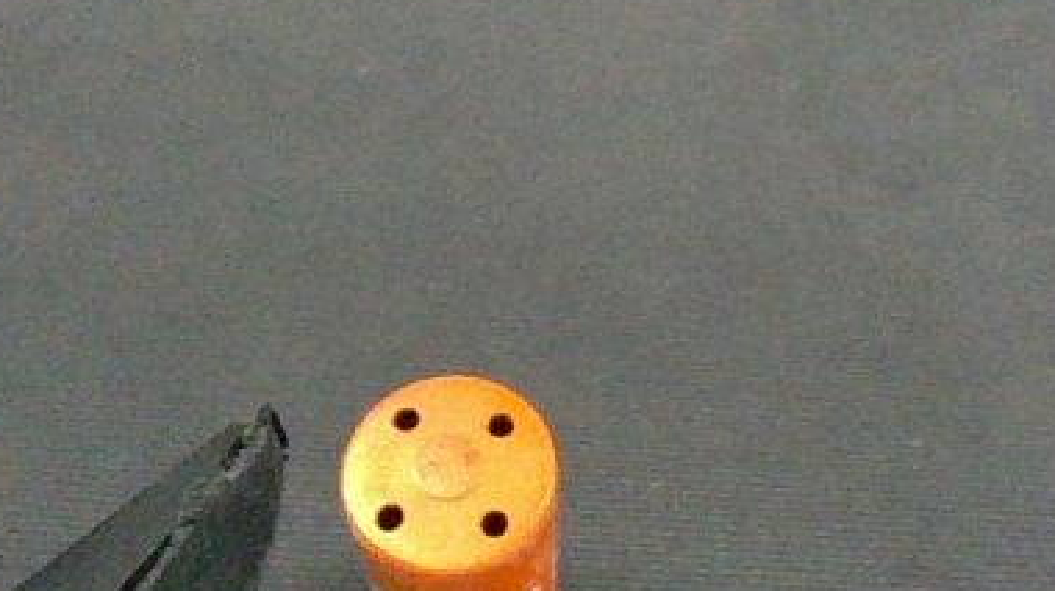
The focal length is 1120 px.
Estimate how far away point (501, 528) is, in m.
0.230
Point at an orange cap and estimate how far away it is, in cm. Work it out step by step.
Pixel: (448, 528)
Endpoints: (351, 532), (559, 532)
Size in the image = 559 - 351 = 208 px
True size ~ 4.3 cm
Distance = focal length * true size / size in the image = 1120 * 4.3 / 208 = 23.2 cm
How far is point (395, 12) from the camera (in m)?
0.460
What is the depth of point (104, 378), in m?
0.333
